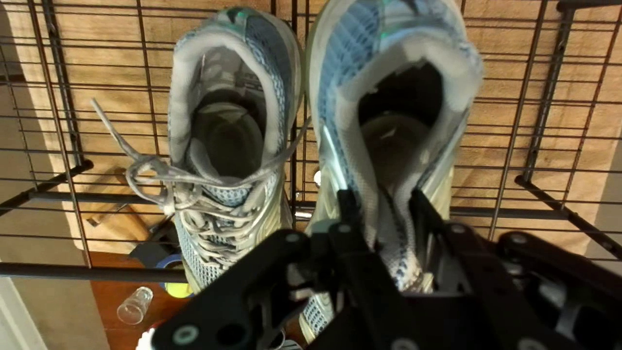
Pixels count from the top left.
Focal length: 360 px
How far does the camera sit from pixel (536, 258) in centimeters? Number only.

11.0

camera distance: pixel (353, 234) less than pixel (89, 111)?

yes

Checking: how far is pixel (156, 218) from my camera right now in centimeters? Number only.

68.3

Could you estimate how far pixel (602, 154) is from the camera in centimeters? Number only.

61.1

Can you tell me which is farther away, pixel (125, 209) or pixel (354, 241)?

pixel (125, 209)

